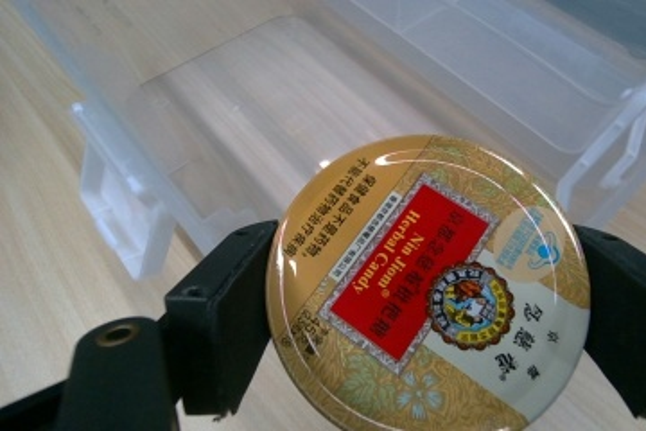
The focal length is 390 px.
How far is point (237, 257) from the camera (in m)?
0.073
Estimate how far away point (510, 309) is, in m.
0.071
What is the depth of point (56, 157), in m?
0.277
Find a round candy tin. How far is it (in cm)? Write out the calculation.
Location: (429, 282)
Opposite edges: (268, 282), (587, 282)
Size in the image = 587 - 268 = 319 px
Real size ≈ 6.0 cm
Distance = focal length · real size / size in the image = 390 · 6.0 / 319 = 7.3 cm
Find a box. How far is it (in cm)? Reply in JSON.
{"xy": [239, 88], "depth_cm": 31.2}
